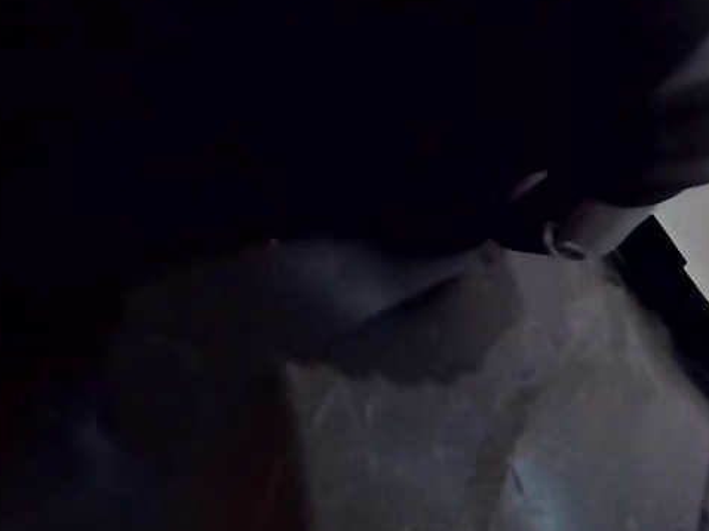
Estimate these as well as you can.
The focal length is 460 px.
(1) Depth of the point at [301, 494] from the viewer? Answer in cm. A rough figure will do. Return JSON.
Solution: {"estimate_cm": 6}
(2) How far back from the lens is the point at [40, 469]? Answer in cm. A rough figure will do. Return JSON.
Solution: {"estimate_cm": 6}
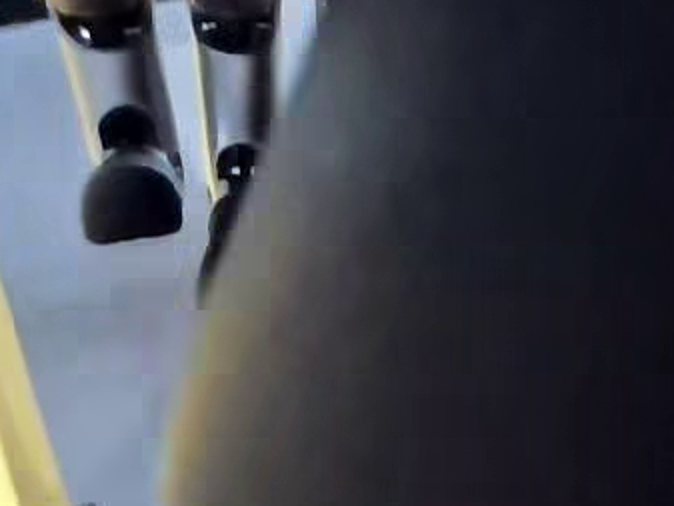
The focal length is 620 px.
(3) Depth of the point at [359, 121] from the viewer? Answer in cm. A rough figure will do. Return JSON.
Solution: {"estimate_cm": 5}
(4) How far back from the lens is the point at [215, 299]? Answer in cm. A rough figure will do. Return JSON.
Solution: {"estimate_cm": 6}
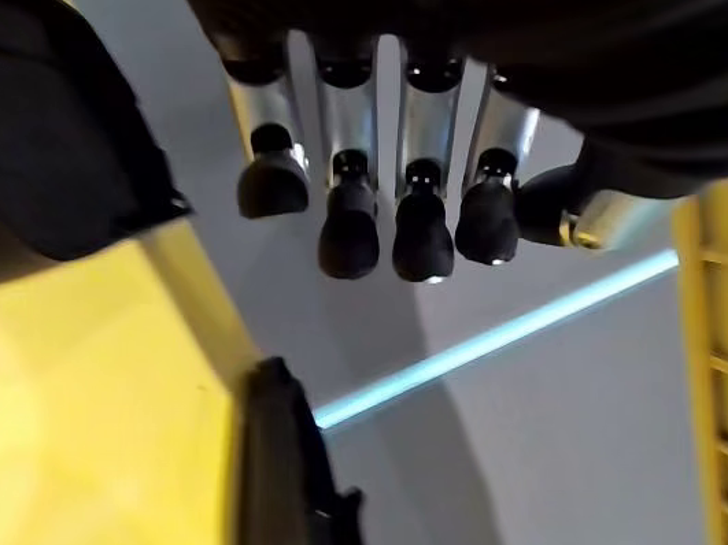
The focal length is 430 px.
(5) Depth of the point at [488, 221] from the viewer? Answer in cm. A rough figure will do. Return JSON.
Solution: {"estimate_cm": 11}
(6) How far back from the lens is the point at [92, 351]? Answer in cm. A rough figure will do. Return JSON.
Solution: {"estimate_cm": 15}
